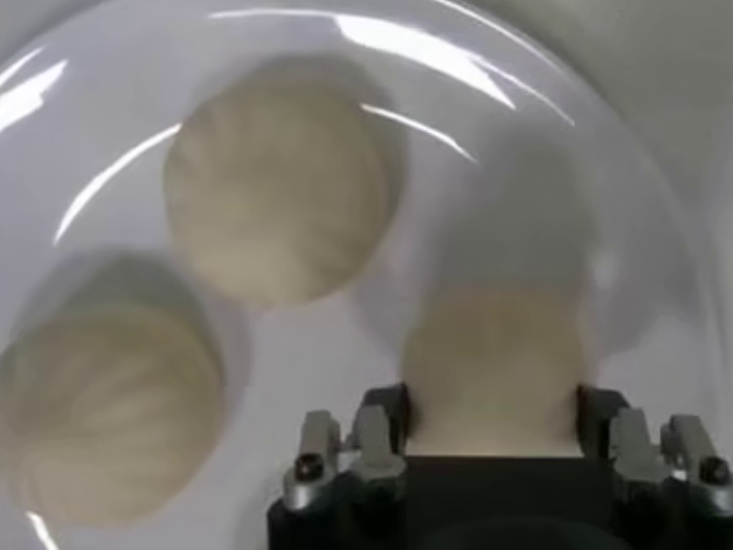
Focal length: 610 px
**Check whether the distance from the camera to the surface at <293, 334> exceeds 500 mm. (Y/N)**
N.

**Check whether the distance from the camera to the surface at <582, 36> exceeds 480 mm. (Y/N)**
N.

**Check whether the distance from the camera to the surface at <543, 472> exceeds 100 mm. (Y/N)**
Y.

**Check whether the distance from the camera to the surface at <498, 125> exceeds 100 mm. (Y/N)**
Y.

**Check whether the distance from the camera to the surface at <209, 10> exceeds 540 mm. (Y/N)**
N.

